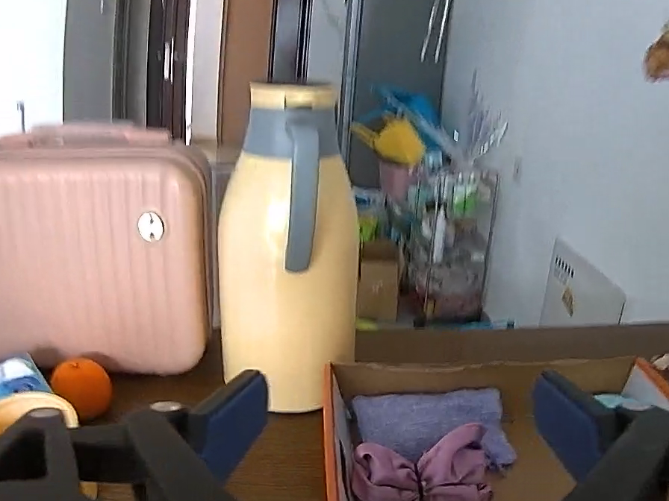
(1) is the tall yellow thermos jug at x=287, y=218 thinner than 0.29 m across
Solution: Yes
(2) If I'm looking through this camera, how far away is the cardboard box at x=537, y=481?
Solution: 0.463 m
